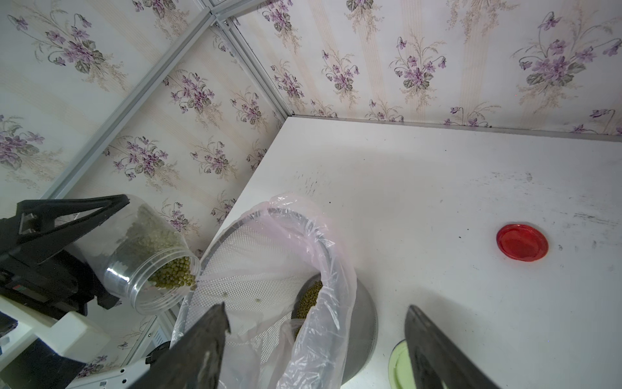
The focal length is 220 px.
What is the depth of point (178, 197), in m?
0.694
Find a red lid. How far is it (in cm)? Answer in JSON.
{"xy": [522, 241], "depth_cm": 38.2}
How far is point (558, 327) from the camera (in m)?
0.320
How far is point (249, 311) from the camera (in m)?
0.373
